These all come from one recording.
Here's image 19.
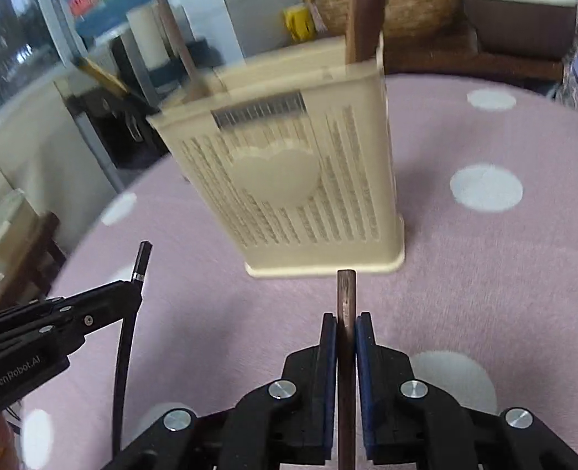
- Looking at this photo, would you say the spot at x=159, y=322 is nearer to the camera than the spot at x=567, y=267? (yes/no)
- no
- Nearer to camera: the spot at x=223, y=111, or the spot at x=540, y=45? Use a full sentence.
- Depth-wise, of the spot at x=223, y=111 and the spot at x=540, y=45, the nearer is the spot at x=223, y=111.
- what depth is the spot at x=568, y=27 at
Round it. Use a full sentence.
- The spot at x=568, y=27 sits 15 inches from the camera.
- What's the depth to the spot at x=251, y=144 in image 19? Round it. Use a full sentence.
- The range from the camera to the spot at x=251, y=144 in image 19 is 7 inches.
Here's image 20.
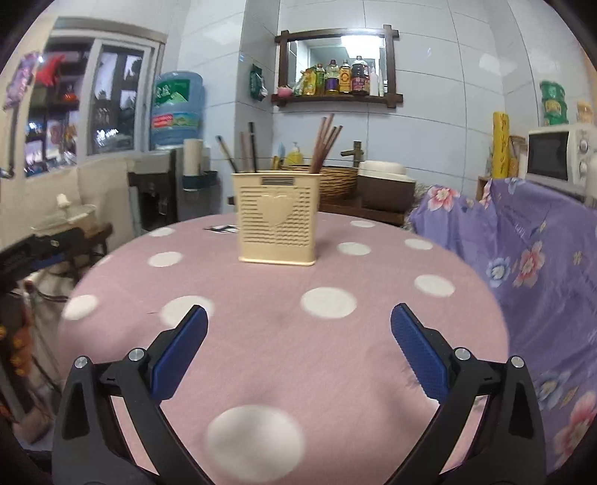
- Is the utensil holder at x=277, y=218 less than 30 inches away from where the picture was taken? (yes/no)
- yes
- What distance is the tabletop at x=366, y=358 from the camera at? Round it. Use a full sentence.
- Seen from the camera, the tabletop at x=366, y=358 lies at a depth of 8 inches.
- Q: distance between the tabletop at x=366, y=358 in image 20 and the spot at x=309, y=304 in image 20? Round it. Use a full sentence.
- Measured point to point, the tabletop at x=366, y=358 in image 20 and the spot at x=309, y=304 in image 20 are 4 inches apart.
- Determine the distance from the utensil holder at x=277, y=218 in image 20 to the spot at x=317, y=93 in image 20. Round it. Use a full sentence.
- In the real scene, the utensil holder at x=277, y=218 in image 20 and the spot at x=317, y=93 in image 20 are separated by 43 inches, point to point.
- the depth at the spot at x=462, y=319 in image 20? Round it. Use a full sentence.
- The camera is separated from the spot at x=462, y=319 in image 20 by 9 inches.
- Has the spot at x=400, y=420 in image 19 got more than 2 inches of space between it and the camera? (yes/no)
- yes
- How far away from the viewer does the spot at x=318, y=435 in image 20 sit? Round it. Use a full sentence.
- The image puts the spot at x=318, y=435 in image 20 at a depth of 5 inches.
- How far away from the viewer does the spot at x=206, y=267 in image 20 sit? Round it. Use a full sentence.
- The spot at x=206, y=267 in image 20 appears at a camera distance of 15 inches.
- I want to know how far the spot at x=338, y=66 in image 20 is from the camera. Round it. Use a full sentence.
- The spot at x=338, y=66 in image 20 sits 40 inches from the camera.
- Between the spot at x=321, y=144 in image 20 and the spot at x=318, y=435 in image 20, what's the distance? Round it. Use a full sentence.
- Measured in 3D, the distance from the spot at x=321, y=144 in image 20 to the spot at x=318, y=435 in image 20 is 16 inches.
